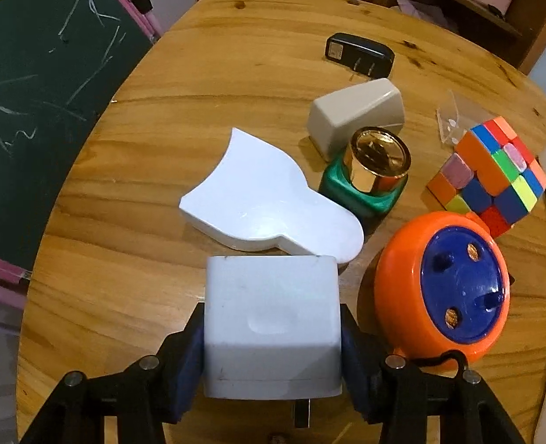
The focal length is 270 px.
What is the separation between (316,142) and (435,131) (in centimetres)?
11.3

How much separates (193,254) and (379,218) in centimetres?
9.6

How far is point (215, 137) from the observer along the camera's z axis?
0.170m

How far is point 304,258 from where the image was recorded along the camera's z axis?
0.337 ft

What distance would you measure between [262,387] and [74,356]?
0.115 metres

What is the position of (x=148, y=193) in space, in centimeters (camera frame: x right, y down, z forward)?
(-7.6, -1.8, 15.2)

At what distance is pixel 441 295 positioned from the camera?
9.4cm

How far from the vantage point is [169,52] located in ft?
0.730

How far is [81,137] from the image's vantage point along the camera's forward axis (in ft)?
1.062

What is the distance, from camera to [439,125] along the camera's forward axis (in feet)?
0.605

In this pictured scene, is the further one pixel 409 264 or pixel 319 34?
pixel 319 34

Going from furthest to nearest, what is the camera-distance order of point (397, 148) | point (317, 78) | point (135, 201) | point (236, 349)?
point (317, 78)
point (135, 201)
point (397, 148)
point (236, 349)

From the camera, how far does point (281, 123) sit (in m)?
0.176

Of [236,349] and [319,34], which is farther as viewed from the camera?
[319,34]

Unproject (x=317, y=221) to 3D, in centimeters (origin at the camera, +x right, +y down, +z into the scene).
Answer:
(2.0, 0.0, 12.3)

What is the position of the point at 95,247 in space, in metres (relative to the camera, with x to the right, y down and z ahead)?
(-0.107, 0.014, 0.137)

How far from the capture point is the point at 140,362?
67 millimetres

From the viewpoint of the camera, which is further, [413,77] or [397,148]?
[413,77]

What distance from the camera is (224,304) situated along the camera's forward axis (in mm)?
93

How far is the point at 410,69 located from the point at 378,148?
192 millimetres

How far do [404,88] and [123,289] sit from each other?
26.8cm

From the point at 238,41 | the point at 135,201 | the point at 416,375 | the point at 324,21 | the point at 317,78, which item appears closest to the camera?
the point at 416,375

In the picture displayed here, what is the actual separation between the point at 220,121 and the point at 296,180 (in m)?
0.083
